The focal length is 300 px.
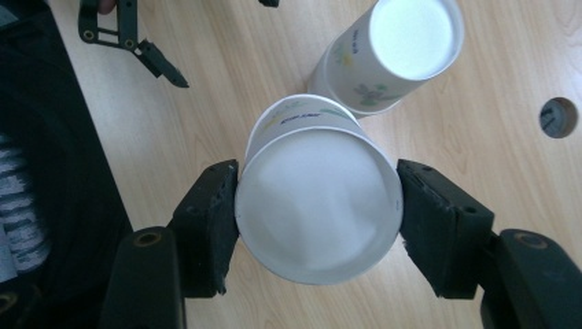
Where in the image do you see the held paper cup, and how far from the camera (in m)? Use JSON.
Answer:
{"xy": [316, 206], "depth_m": 0.089}

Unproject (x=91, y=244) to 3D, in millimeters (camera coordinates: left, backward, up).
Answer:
(252, -375, -102)

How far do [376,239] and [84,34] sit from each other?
0.703ft

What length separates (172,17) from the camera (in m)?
0.319

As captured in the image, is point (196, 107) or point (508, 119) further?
point (508, 119)

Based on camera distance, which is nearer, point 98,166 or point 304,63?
point 304,63

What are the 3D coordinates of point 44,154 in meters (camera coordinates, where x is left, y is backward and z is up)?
(0.290, -0.349, 0.012)

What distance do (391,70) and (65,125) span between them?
14.94 inches

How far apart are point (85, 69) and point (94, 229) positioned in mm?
194

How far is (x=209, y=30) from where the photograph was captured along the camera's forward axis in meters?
0.323

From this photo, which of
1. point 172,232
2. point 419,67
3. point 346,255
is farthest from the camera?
point 419,67

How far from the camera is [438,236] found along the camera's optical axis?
0.252ft

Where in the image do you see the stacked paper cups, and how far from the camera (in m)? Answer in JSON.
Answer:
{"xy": [391, 55], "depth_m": 0.161}

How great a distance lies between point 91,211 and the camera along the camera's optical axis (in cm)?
36.7

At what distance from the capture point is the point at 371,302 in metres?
0.356

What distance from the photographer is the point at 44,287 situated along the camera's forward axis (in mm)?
363

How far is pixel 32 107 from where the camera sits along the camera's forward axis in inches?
13.52

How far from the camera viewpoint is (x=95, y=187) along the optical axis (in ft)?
1.202

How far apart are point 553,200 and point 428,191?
0.405m
